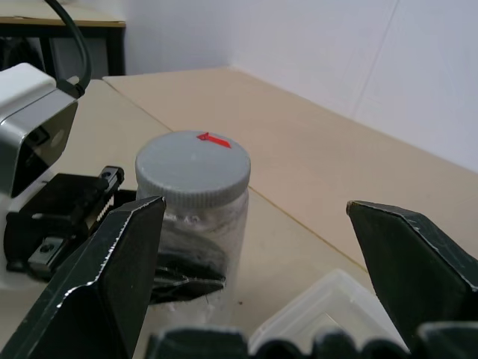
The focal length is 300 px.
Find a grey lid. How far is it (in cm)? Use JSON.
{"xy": [198, 173], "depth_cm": 11.8}
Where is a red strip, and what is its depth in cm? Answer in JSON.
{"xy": [205, 136], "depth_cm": 14.5}
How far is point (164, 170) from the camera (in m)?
0.121
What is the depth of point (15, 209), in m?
0.131
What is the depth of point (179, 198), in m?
0.112
